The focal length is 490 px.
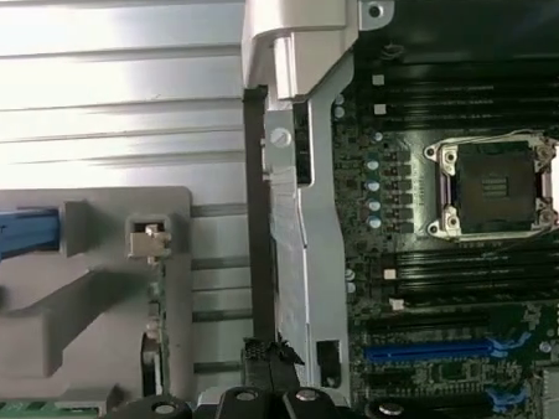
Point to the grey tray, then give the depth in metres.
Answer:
[110,215], 0.352 metres

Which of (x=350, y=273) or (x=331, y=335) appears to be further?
(x=350, y=273)

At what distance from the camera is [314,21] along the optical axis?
0.198 meters

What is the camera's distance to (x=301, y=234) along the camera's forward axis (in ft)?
0.679

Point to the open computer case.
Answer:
[290, 55]

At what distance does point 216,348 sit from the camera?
1.210ft

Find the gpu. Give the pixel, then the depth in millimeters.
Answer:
(153, 334), 293 millimeters

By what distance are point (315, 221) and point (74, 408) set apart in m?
0.241

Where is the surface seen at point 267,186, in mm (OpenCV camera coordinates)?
(-9, -16, 347)

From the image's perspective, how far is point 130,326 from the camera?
35.7cm

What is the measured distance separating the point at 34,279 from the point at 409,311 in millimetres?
275

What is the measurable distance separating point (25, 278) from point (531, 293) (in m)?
0.369

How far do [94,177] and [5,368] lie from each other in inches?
6.78

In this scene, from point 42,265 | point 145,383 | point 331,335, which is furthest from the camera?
point 42,265

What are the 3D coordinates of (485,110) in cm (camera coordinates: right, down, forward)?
(14.7, -7.1, 36.0)

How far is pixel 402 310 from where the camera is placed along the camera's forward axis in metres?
0.359

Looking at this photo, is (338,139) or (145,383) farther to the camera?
(338,139)

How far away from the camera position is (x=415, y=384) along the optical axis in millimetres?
365

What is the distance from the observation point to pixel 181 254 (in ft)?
1.177

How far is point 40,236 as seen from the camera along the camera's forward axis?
11.18 inches
